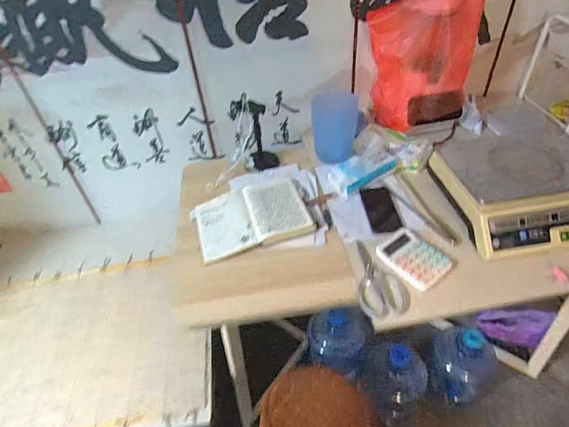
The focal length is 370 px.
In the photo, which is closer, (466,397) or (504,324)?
(466,397)

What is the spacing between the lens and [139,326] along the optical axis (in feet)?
3.80

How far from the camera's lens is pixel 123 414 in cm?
96.5

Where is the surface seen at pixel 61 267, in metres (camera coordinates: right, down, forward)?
(-0.833, 0.203, 1.398)

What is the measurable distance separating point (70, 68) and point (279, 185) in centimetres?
73.2

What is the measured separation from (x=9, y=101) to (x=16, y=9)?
29.9 centimetres

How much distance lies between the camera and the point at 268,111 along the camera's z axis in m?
1.30

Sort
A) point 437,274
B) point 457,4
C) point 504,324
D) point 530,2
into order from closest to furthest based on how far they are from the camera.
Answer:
point 437,274 < point 457,4 < point 530,2 < point 504,324

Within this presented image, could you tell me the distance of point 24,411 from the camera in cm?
104.1

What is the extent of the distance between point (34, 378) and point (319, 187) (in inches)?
39.45

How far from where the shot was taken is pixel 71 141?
51.10 inches

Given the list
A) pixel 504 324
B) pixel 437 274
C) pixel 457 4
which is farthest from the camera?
pixel 504 324

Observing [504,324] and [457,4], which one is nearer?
[457,4]

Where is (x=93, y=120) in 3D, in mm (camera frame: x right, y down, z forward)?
(-642, -314, 1258)

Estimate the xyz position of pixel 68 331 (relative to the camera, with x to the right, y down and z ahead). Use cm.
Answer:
(-69.5, 38.0, 120.5)

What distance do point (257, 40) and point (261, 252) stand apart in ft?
2.18

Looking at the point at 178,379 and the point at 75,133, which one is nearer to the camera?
the point at 178,379

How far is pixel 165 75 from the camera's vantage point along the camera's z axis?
117.1cm

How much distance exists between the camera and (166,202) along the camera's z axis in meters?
1.41

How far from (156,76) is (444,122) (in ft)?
3.01

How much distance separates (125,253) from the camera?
1393 mm

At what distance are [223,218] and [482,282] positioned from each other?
0.65 metres

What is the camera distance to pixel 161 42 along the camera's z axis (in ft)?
3.61
